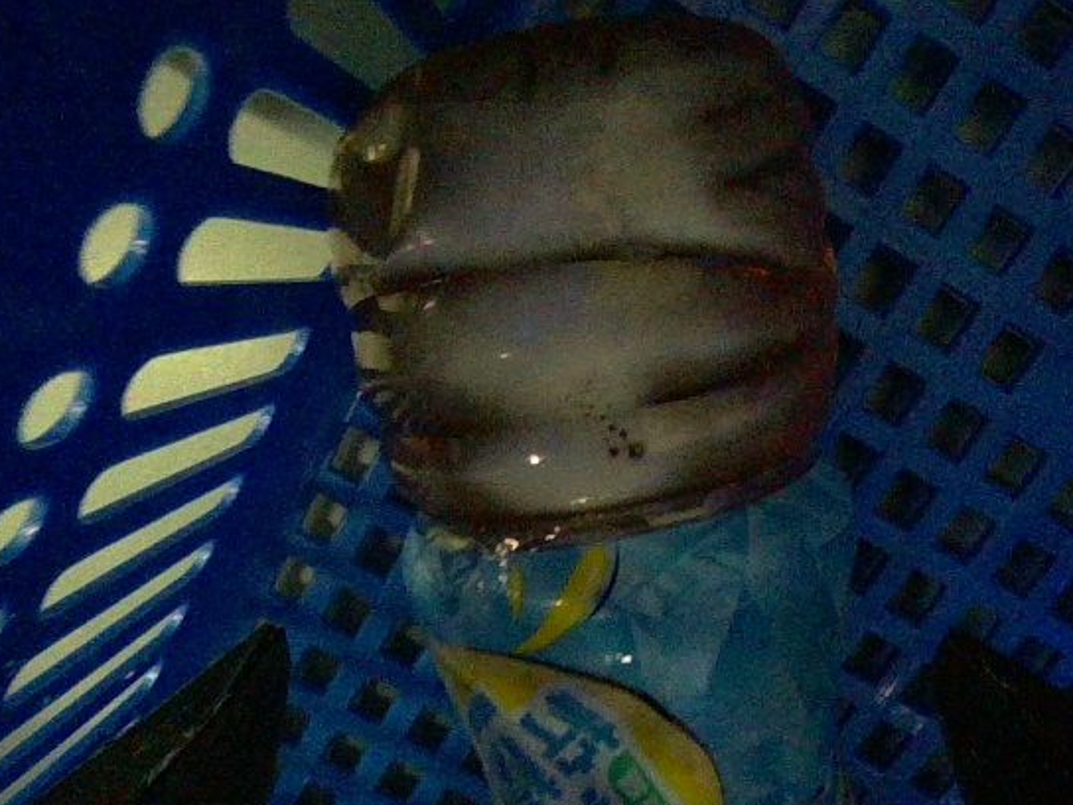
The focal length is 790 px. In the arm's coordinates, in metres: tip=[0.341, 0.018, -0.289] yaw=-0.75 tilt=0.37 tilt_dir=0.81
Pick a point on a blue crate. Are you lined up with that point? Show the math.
Blue crate: at (993, 150)
Spot straight below the gripper: (600, 657)
Gap right in the picture ~ 0.068 m
Gap up in the picture ~ 0.074 m
Picture right, in the arm's axes = (cos(yaw), sin(yaw)) = (cos(-0.75), sin(-0.75)) = (0.732, -0.682)
Picture up, in the arm's axes = (-sin(yaw), cos(yaw)) = (0.682, 0.732)
Move = gap right * picture right + gap up * picture up = 0.068 * (0.732, -0.682) + 0.074 * (0.682, 0.732) = (0.100, 0.008) m
New position = tip + move = (0.341, 0.018) + (0.100, 0.008) = (0.441, 0.026) m
Length of the move = sqrt(0.100**2 + 0.008**2) = 0.100 m
Lined up (within 0.02 m)? 0.100 >= 0.02, so no
